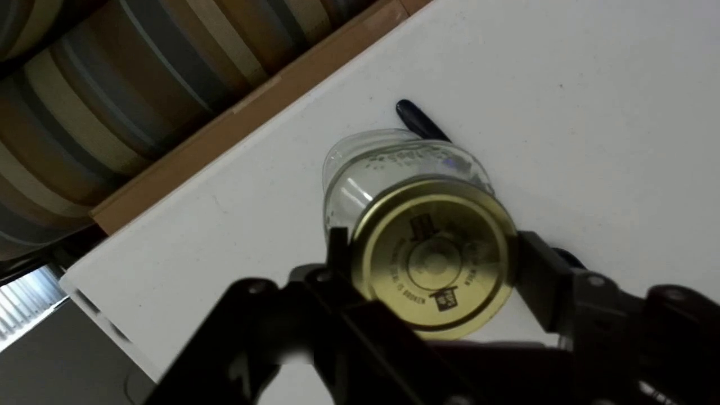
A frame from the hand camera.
Prompt: Say how far the lid at (394, 231) is from pixel (98, 103). Report lengths in millimetres.
Response: 309

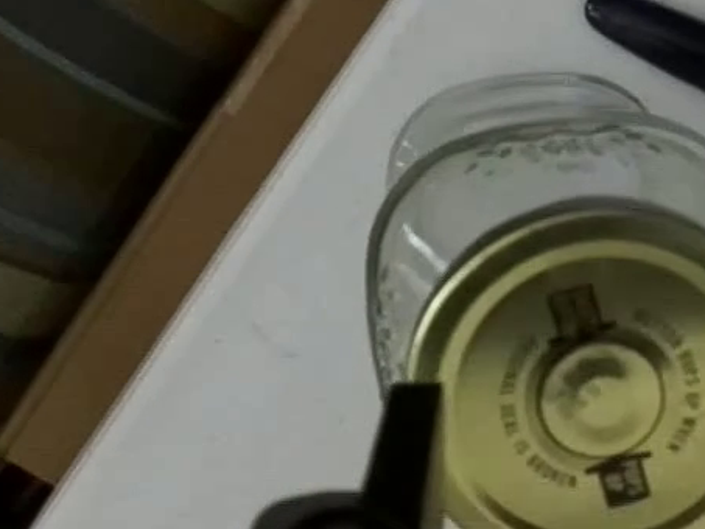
Prompt: Say how far pixel (167, 105) is from pixel (668, 39). Report lengths in millimetres.
Response: 182

